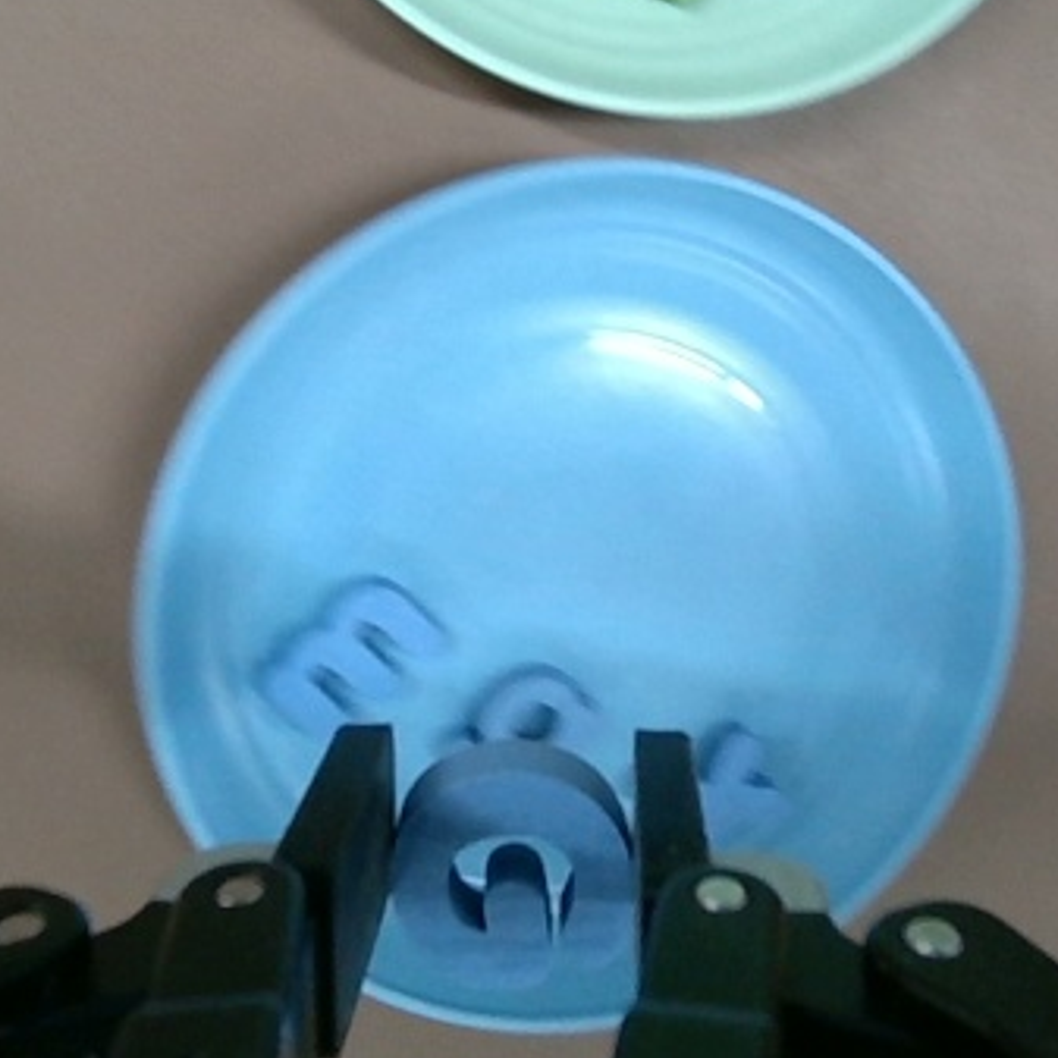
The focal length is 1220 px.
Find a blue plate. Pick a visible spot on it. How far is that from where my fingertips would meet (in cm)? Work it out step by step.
Where the fingertips would meet: at (511, 834), depth ≈ 16.4 cm
Blue plate: at (594, 453), depth ≈ 28.2 cm
Forward = object depth - fingertip depth = 28.2 - 16.4 = 11.8 cm
Right of the fingertips ≈ 1.2 cm
Down from the fingertips ≈ -4.4 cm
Total distance = √(forward² + right² + down²) = √(11.8² + 1.2² + (-4.4)²) = 12.7 cm
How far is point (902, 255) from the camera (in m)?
0.30
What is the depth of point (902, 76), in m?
0.29
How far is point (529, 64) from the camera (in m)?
0.25
